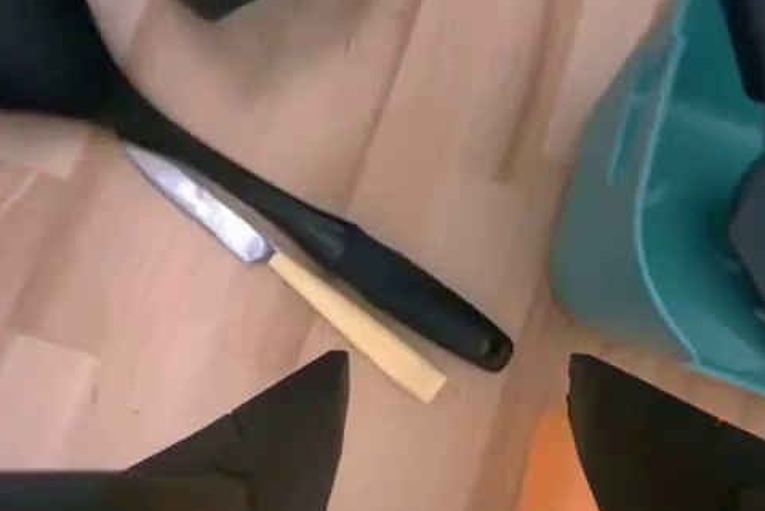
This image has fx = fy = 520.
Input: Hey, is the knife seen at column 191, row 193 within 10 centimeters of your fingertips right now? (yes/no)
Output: no
